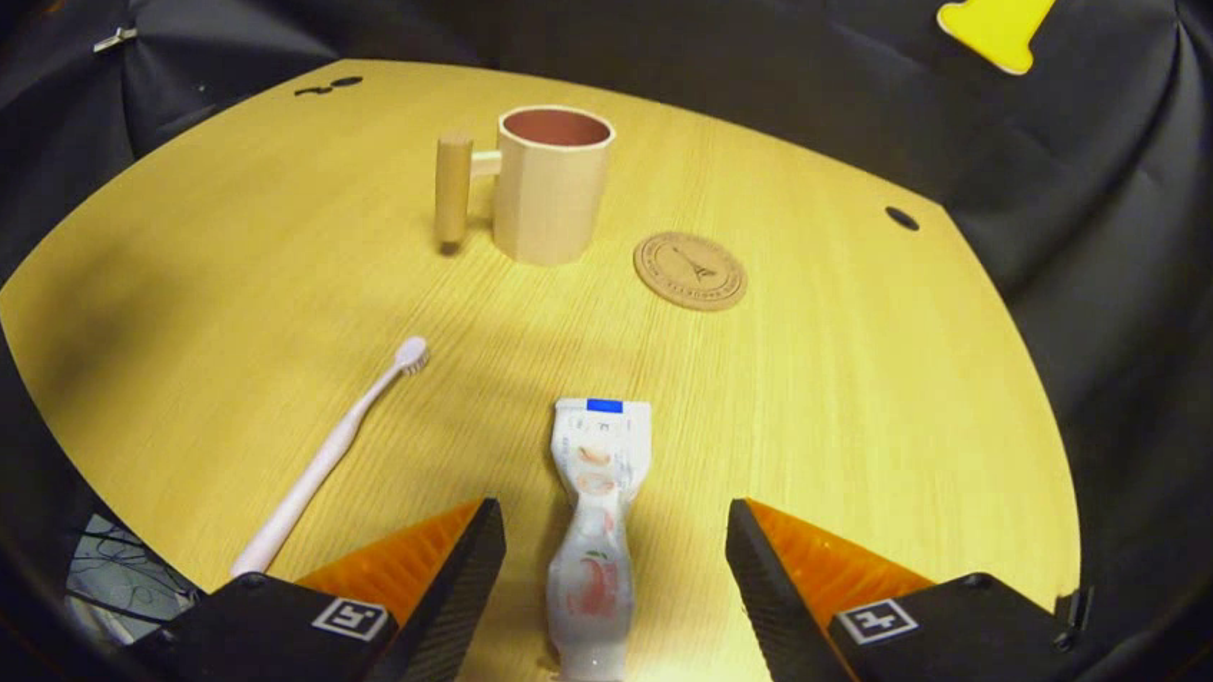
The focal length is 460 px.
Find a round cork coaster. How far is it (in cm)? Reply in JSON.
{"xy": [690, 271], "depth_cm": 36.2}
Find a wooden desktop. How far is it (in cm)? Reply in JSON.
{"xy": [872, 413], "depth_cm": 28.9}
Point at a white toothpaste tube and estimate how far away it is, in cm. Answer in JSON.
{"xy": [593, 533], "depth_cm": 16.6}
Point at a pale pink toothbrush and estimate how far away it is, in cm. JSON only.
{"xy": [328, 463], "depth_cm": 18.1}
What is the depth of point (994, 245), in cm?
58.0
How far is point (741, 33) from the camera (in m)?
0.495
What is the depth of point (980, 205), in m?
0.575
